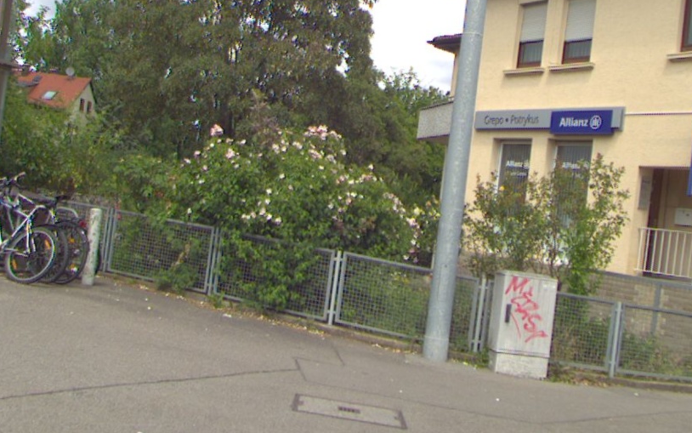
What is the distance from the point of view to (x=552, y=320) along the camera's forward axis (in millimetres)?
9330

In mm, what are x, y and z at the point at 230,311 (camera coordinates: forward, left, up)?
(10020, 1376, -1094)

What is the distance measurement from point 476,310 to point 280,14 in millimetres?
38958

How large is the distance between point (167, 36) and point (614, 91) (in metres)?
28.7

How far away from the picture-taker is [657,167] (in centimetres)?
1588

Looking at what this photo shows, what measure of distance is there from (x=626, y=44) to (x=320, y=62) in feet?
67.6

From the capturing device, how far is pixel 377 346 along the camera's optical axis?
9.63m

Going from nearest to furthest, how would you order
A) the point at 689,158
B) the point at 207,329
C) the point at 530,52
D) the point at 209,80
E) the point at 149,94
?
the point at 207,329 → the point at 689,158 → the point at 530,52 → the point at 209,80 → the point at 149,94

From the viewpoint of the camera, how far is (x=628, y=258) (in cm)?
1619

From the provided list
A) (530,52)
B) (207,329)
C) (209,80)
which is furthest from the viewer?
(209,80)

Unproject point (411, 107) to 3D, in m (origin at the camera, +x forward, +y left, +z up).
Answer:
(73.47, -5.67, 9.21)

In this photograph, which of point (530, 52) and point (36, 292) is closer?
point (36, 292)

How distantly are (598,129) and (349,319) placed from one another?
886 centimetres

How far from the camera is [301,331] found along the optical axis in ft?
31.7

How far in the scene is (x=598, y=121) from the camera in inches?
663

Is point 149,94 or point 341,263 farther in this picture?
point 149,94

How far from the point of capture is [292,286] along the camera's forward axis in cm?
1000

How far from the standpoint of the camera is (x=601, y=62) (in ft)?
55.9

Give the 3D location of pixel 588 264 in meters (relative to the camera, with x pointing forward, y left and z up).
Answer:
(10.21, -2.92, -0.56)

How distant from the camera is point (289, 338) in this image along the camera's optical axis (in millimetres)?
9026

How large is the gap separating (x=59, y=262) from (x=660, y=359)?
8291mm

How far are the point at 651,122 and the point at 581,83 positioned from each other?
1.88 metres

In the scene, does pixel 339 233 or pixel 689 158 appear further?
pixel 689 158
